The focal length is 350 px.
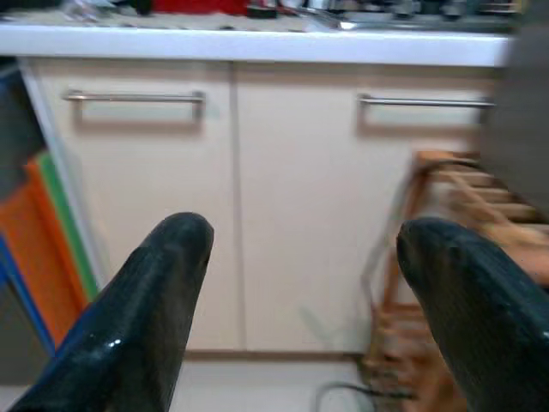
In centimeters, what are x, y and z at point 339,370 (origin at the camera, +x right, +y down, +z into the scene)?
(16.8, 44.3, 90.8)

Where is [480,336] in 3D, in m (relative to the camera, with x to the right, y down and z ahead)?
(0.040, 0.026, 0.068)

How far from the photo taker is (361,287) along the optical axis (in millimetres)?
735

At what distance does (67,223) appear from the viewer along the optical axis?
0.651m

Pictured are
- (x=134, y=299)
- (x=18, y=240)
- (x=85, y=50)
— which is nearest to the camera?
(x=134, y=299)

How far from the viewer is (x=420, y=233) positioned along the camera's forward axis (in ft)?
0.303

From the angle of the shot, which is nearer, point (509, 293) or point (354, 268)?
point (509, 293)

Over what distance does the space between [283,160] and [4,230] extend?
49.8cm

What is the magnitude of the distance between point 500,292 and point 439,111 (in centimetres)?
53.7

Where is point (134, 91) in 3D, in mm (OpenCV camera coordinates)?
(-217, -170, 531)

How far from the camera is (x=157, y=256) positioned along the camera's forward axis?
74mm

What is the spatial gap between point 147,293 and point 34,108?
63.1cm

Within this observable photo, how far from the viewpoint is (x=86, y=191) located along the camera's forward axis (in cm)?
62.1

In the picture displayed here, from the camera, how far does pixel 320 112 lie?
0.546 m

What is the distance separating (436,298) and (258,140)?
507 millimetres

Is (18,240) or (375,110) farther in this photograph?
(18,240)

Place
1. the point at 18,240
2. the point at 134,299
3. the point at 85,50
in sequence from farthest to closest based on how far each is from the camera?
1. the point at 18,240
2. the point at 85,50
3. the point at 134,299

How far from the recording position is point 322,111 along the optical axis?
544 millimetres

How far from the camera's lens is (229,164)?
0.593 metres

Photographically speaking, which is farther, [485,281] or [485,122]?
[485,122]

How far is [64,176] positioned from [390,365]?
0.765 meters

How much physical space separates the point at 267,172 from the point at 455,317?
1.747 ft

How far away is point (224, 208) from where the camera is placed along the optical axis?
0.639m
